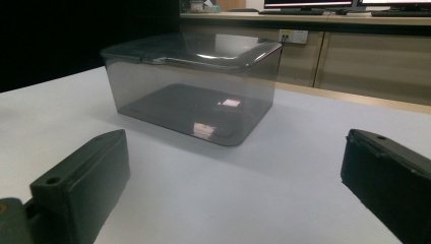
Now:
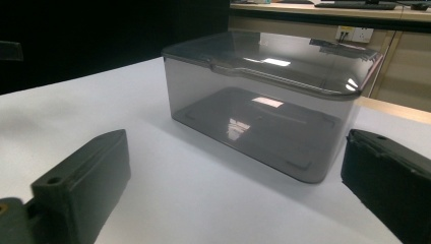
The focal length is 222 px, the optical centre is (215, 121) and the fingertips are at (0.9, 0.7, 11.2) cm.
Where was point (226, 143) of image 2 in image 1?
[166, 127]
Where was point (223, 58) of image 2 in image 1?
[150, 52]
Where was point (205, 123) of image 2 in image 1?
[148, 113]
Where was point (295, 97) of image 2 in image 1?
[215, 81]
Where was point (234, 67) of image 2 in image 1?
[158, 57]
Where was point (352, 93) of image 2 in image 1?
[246, 66]
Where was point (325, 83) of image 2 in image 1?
[228, 62]
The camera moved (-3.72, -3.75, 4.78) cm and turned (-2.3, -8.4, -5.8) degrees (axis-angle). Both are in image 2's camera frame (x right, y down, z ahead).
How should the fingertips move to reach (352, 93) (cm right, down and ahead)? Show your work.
In image 1: (246, 66)
Lens distortion: small
Corrected for the turn = (246, 66) rotated by (2.3, 8.4, 5.8) degrees = (287, 60)
Shift in x = 287 - 352 = -65 px
Pixels from centre = 287 - 215 = 72 px
Depth = (focal length · move right - pixels from centre · move ahead) / shift = (222 · (-3.72) - 72 · 4.78) / (-65) = (-825.84 - 344.16) / (-65) = -1170 / (-65) = 18.0 cm
Right of the camera = (x - centre x) · depth / focal length = (352 - 215) · 18.0 / 222 = 11.1 cm
Down from the camera = (y - centre y) · depth / focal length = (93 - 121) · 18.0 / 222 = -2.3 cm
From the fingertips = (right, down, depth) - fingertips = (11.1, -2.3, 18.0) - (0.9, 0.7, 11.2) = (10.2, -3.0, 6.8) cm
Would closing now pinch that exact spot? no
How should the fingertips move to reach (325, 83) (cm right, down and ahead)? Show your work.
In image 1: (228, 62)
Lens distortion: small
Corrected for the turn = (228, 62) rotated by (2.3, 8.4, 5.8) degrees = (268, 54)
Shift in x = 268 - 325 = -57 px
Pixels from centre = 268 - 215 = 53 px
Depth = (focal length · move right - pixels from centre · move ahead) / shift = (222 · (-3.72) - 53 · 4.78) / (-57) = (-825.84 - 253.34) / (-57) = -1079.18 / (-57) = 18.9 cm
Right of the camera = (x - centre x) · depth / focal length = (325 - 215) · 18.9 / 222 = 9.4 cm
Down from the camera = (y - centre y) · depth / focal length = (83 - 121) · 18.9 / 222 = -3.2 cm
From the fingertips = (right, down, depth) - fingertips = (9.4, -3.2, 18.9) - (0.9, 0.7, 11.2) = (8.5, -3.9, 7.7) cm
Would closing now pinch that exact spot? no
